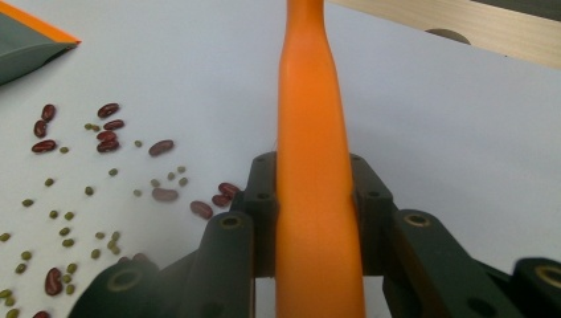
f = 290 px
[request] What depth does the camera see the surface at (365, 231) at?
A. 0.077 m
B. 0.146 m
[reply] A
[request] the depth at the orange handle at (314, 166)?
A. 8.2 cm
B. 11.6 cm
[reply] A
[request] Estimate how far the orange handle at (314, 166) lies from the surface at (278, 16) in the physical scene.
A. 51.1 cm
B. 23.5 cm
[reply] B
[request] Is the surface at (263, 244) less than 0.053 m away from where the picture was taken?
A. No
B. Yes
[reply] A
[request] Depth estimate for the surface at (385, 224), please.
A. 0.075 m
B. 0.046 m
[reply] A
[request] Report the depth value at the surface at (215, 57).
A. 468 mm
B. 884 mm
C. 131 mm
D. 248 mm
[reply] D
